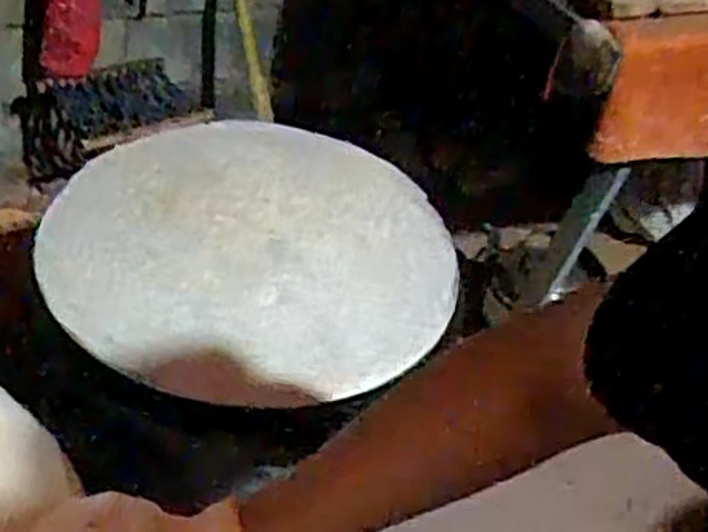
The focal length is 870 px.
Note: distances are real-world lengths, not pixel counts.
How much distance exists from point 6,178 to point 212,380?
5.399ft

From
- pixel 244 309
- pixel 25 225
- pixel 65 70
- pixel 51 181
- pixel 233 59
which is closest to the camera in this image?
pixel 244 309

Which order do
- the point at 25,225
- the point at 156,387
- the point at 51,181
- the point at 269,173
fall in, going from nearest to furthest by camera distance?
the point at 156,387
the point at 269,173
the point at 25,225
the point at 51,181

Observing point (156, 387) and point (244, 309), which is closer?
point (156, 387)

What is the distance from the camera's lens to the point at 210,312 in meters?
0.717

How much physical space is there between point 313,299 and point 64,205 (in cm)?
23.9

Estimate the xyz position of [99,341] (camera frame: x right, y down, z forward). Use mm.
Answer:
(-201, 60, 671)

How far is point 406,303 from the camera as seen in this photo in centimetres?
77.4

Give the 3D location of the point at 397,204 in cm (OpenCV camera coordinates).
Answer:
(4.1, -6.2, 88.1)

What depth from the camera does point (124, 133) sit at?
1858mm

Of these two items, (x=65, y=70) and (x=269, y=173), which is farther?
(x=65, y=70)

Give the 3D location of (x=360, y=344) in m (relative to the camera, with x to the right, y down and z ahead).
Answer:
(0.004, 0.065, 0.725)

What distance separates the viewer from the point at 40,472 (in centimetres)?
55.6

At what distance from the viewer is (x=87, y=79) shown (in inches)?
71.10

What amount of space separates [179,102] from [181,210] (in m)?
1.226

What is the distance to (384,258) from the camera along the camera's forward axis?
0.812 m

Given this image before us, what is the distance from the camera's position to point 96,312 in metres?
0.683

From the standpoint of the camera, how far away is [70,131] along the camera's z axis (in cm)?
190.5

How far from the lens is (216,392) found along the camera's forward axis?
66.2cm

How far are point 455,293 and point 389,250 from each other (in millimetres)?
81

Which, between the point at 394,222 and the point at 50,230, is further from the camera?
the point at 394,222

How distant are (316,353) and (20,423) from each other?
240mm

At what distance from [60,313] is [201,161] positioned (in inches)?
9.30
